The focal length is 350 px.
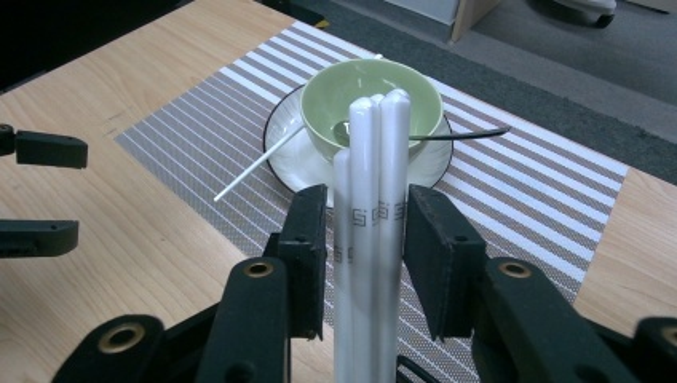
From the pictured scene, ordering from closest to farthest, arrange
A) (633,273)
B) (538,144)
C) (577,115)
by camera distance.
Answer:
(633,273) → (538,144) → (577,115)

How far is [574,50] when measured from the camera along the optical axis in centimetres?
141.5

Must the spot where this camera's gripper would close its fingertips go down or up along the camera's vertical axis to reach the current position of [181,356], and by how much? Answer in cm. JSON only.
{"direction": "down", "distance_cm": 2.3}

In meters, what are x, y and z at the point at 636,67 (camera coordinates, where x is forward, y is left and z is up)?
(1.341, -1.163, 0.480)

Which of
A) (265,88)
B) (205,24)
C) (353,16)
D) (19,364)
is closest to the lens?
(19,364)

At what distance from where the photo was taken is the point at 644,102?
123.3cm

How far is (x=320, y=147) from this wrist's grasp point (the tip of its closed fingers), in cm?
19.0

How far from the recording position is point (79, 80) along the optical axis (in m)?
0.44

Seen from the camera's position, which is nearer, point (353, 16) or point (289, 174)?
point (289, 174)

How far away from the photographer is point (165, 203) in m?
0.33

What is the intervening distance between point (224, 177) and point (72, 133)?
7.81 inches

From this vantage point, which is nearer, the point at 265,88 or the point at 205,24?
the point at 265,88

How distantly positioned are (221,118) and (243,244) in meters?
0.17

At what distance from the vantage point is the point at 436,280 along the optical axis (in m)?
0.08

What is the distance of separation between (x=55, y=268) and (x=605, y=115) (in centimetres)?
152.4

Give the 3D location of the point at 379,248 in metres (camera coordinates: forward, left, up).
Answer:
(0.095, -0.011, -0.016)

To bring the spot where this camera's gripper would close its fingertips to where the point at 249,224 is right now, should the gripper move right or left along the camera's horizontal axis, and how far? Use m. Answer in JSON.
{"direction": "left", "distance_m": 0.088}

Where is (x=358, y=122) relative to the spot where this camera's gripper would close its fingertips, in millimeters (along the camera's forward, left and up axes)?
(-24, 4, 24)

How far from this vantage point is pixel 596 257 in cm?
28.8

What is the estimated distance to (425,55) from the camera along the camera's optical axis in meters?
1.42

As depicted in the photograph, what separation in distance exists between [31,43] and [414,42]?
1406mm

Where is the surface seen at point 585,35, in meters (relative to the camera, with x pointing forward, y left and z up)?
(1.470, -1.059, 0.664)

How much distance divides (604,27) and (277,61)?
67.20 inches

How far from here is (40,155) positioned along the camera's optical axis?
0.814 feet

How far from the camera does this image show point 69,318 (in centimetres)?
27.0

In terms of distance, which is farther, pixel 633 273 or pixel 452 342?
pixel 633 273

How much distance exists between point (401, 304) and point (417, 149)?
0.403ft
